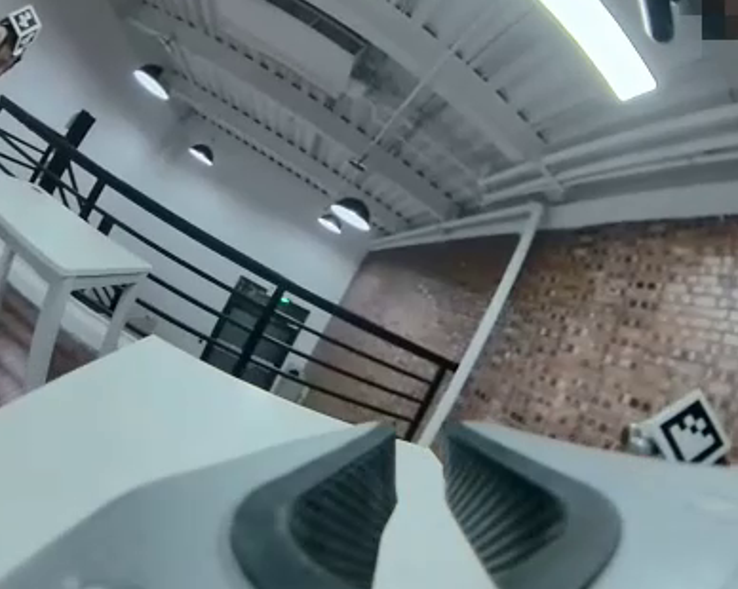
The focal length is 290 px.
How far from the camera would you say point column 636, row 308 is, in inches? About 45.5 inches
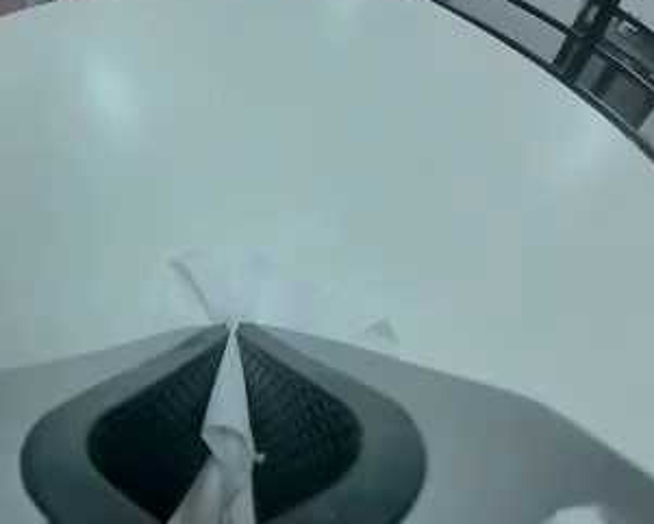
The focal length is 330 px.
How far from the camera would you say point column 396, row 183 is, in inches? About 6.6 inches
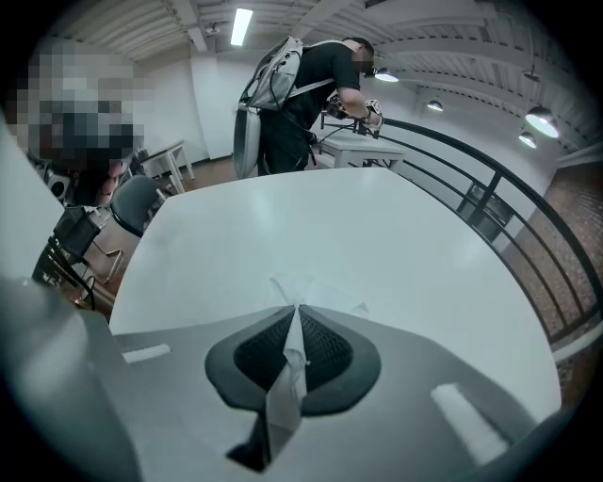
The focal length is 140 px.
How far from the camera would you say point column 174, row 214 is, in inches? About 8.0 inches
